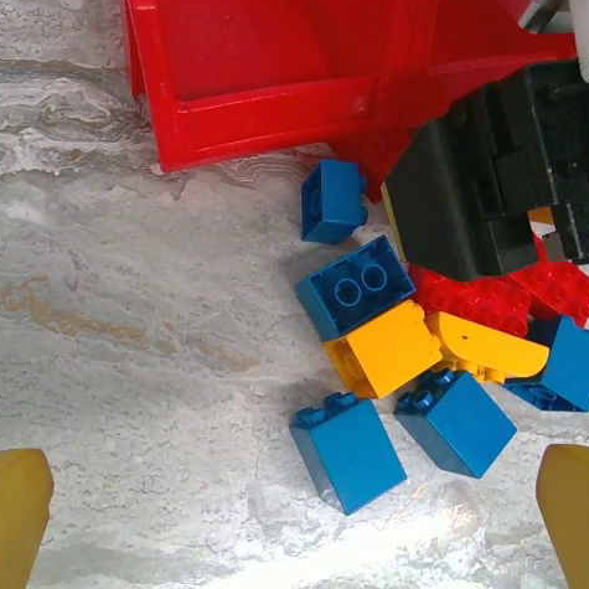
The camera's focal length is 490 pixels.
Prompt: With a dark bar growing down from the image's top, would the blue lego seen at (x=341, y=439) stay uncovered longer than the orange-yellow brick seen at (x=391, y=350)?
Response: Yes.

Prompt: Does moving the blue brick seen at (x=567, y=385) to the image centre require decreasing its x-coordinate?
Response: Yes.

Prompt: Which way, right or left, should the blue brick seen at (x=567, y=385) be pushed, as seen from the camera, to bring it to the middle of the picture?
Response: Left.

